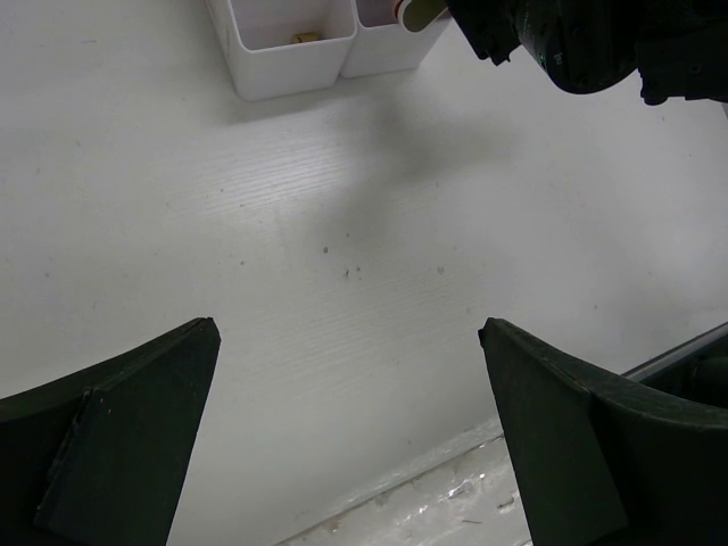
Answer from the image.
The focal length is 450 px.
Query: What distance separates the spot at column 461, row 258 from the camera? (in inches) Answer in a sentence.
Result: I'd estimate 16.6 in.
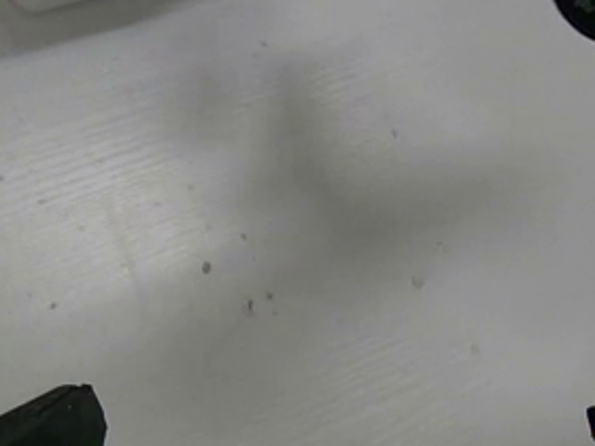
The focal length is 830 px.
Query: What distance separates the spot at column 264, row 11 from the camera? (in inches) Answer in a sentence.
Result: I'd estimate 18.0 in.
